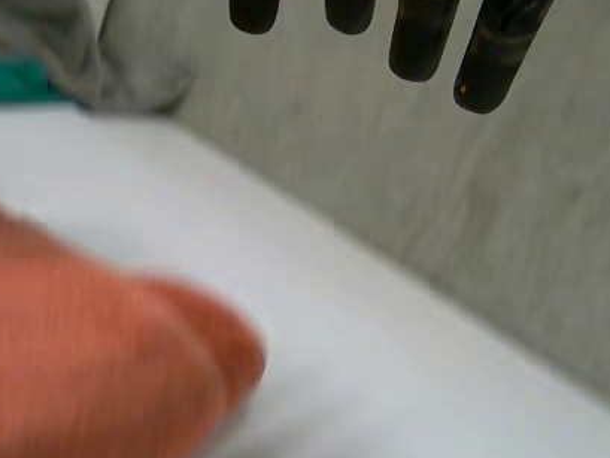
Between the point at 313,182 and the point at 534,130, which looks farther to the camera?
the point at 313,182

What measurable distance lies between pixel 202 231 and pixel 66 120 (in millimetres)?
225

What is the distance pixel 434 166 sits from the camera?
635mm

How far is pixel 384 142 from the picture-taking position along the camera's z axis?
25.97 inches

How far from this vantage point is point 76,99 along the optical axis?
645 mm

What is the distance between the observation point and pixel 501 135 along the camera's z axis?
60.1cm

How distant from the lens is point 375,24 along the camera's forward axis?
65.6 cm

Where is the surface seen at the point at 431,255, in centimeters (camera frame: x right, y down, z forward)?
(13.2, 2.9, 64.1)

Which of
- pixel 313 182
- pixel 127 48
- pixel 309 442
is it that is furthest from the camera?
pixel 127 48

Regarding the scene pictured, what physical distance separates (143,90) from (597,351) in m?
0.584

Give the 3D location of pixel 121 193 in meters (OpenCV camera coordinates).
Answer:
(-0.158, -0.031, 0.492)

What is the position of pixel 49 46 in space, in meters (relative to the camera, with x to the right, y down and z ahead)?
(-0.281, -0.202, 0.623)

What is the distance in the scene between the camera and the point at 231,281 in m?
0.435

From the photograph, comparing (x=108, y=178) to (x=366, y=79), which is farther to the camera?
(x=366, y=79)

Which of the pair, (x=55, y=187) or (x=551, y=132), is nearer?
(x=55, y=187)

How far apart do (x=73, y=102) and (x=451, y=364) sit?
482 mm

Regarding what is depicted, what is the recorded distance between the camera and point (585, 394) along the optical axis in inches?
22.35

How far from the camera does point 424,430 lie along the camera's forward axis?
36.7 centimetres

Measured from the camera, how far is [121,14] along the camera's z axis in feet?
2.777

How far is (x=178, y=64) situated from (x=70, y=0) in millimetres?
191

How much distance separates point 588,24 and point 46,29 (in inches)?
21.35

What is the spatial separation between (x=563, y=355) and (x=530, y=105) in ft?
0.786

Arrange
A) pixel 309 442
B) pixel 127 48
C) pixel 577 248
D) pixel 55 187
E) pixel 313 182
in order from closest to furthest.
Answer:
1. pixel 309 442
2. pixel 55 187
3. pixel 577 248
4. pixel 313 182
5. pixel 127 48
